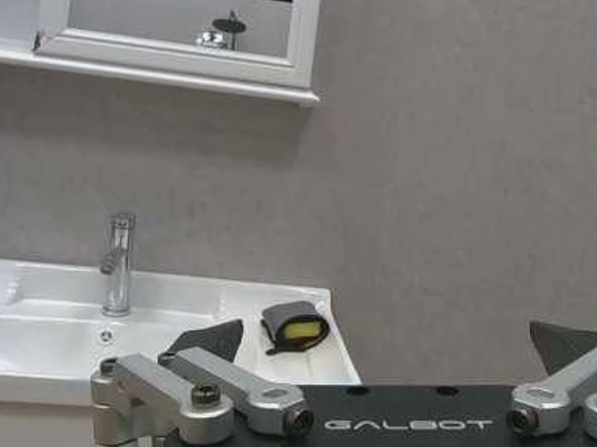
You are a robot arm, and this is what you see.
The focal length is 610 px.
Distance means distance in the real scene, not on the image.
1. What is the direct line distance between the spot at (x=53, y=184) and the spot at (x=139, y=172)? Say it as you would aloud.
Sixteen centimetres.
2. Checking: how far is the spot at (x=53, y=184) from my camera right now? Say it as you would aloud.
One hundred twenty-three centimetres.
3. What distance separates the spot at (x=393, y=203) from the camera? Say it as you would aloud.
One hundred twenty-six centimetres.
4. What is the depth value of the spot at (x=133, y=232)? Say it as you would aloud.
One hundred sixteen centimetres.
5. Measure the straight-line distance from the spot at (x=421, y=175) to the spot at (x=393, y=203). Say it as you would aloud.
Eight centimetres.
